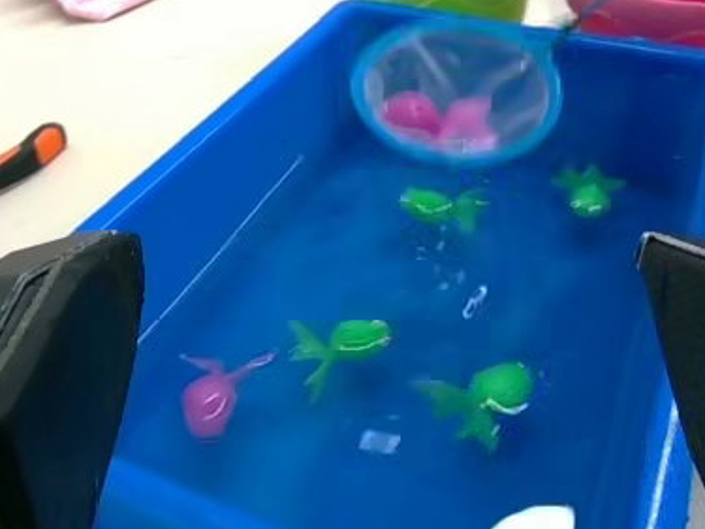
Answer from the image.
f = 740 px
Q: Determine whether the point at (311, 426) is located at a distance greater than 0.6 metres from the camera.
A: No
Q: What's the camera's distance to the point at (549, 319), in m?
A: About 0.293 metres
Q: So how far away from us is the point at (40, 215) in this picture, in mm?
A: About 390 millimetres
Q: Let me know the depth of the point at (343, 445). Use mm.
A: About 254 millimetres
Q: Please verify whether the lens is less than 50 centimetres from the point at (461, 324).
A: Yes
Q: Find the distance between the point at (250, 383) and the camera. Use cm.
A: About 27.7 centimetres
